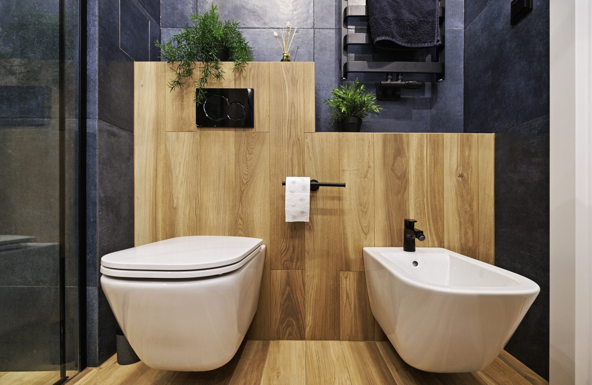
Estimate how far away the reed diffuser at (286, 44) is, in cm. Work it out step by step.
Endpoints: (288, 21), (281, 61)
True size ≈ 23.4 cm
Size in pixels = √((288 − 281)² + (61 − 21)²) = 41 px
Focal length ≈ 260 px
Depth = focal length × true size / size in pixels = 260 × 23.4 / 41 = 148.4 cm
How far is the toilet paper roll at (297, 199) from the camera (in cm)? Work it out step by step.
Endpoints: (297, 176), (297, 221)
True size ≈ 20.3 cm
Size in pixels = 221 − 176 = 45 px
Depth = focal length × true size / size in pixels = 260 × 20.3 / 45 = 117.3 cm
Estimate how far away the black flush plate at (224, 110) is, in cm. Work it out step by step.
Endpoints: (195, 107), (253, 107)
True size ≈ 28.3 cm
Size in pixels = 253 − 195 = 58 px
Depth = focal length × true size / size in pixels = 260 × 28.3 / 58 = 126.9 cm
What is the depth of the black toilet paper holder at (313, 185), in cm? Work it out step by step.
Endpoints: (282, 185), (345, 185)
True size ≈ 29.6 cm
Size in pixels = 345 − 282 = 63 px
Depth = focal length × true size / size in pixels = 260 × 29.6 / 63 = 122.2 cm
